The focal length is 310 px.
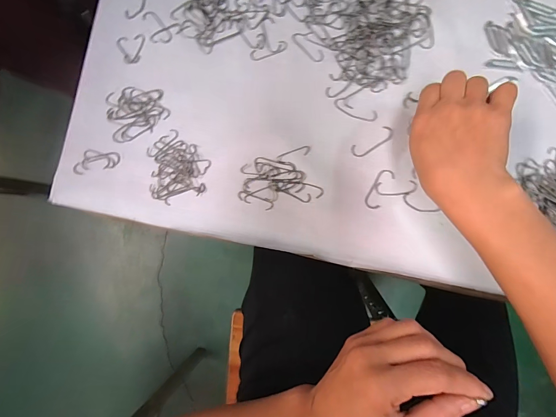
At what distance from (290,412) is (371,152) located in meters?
0.254

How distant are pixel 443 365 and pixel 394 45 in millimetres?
314

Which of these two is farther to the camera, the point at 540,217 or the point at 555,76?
the point at 555,76

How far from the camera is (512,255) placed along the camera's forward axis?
21.0cm

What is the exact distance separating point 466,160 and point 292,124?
0.178m

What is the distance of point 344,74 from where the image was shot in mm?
343

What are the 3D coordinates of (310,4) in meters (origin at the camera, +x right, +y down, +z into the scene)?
(0.038, -0.234, 0.350)

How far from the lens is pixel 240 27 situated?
0.358 meters

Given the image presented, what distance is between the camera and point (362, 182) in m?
0.334

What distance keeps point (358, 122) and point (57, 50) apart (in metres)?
0.813

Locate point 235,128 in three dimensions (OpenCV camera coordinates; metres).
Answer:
(-0.049, -0.091, 0.351)

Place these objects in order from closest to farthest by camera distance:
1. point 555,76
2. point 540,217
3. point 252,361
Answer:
point 540,217, point 555,76, point 252,361

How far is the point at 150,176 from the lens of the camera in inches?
13.85

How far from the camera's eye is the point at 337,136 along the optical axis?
1.112ft

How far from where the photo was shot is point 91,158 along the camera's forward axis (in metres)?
0.363

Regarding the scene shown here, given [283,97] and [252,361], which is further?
[252,361]

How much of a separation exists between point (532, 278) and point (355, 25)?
29.6cm

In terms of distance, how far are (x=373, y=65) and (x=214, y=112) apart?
0.186m

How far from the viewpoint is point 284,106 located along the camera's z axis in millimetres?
347

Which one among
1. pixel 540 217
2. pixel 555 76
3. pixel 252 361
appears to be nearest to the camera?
pixel 540 217

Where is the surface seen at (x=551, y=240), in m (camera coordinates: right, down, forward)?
(0.180, 0.021, 0.205)

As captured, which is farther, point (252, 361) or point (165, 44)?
point (252, 361)

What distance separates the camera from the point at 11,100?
3.147 feet
